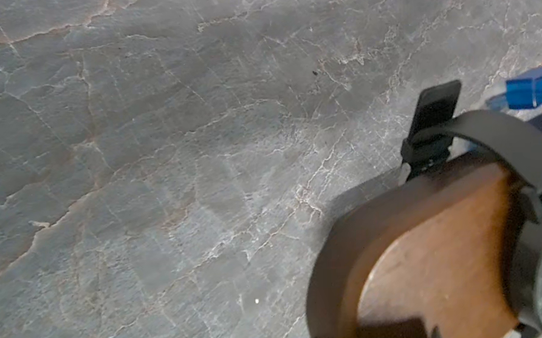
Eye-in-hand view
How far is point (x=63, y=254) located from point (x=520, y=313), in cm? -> 20.0 centimetres
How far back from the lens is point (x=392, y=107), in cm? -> 28.6 centimetres
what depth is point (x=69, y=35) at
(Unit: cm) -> 24.8 centimetres
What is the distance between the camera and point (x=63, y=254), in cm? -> 22.3 centimetres
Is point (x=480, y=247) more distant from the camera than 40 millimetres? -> Yes
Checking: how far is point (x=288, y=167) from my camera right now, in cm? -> 25.7 centimetres
